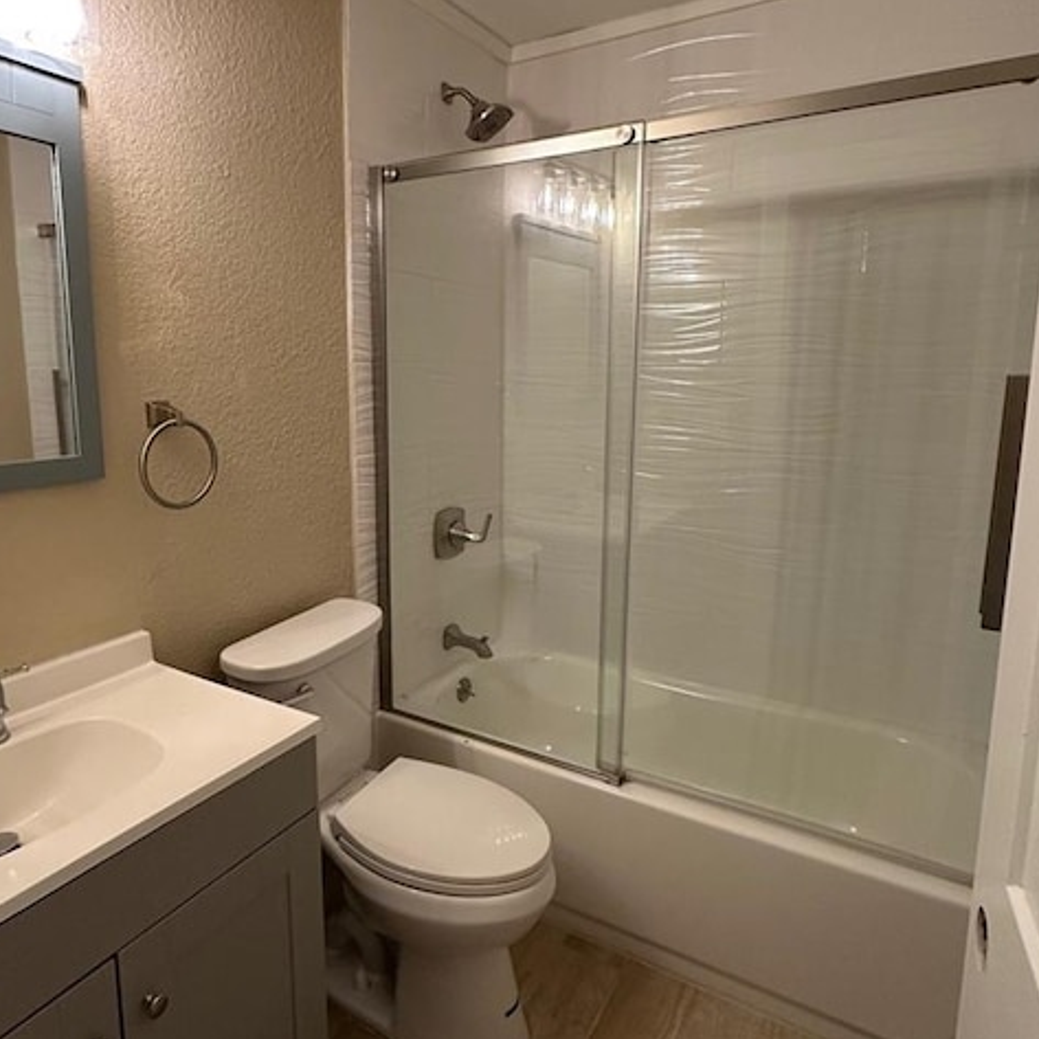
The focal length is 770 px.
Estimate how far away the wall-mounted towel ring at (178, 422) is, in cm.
148.3
